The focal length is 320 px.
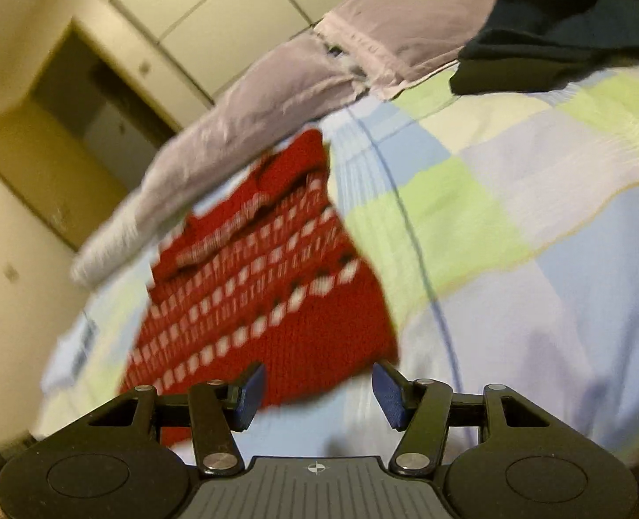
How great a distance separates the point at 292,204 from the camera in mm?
445

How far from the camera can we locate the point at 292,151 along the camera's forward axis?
1.816 feet

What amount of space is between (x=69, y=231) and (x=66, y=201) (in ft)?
0.76

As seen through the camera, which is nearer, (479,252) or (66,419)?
(479,252)

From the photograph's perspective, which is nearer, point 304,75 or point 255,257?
point 255,257

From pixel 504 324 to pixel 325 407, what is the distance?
0.13 meters

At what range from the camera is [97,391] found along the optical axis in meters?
0.50

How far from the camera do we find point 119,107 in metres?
2.50

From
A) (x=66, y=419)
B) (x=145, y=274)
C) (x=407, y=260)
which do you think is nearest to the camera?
(x=407, y=260)

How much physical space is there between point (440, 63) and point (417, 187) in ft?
1.36

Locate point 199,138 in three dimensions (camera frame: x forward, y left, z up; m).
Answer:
(0.801, 0.321, 0.334)

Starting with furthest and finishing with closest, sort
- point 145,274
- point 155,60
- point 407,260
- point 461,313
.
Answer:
point 155,60, point 145,274, point 407,260, point 461,313

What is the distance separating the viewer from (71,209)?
1.72 metres

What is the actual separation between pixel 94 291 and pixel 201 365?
1.10 metres

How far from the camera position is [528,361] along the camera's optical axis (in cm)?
14.2

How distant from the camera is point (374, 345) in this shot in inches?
8.31

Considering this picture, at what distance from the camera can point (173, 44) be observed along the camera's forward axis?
1646 millimetres

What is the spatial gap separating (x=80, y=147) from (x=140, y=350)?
240.7 cm

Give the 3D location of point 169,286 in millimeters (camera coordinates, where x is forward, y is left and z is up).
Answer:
(519, 259, -44)

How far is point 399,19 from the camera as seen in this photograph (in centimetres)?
57.3

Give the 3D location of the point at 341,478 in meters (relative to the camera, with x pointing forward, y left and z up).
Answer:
(0.050, -0.004, -0.040)

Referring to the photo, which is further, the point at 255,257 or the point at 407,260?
the point at 255,257

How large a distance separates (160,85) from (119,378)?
205.1 centimetres
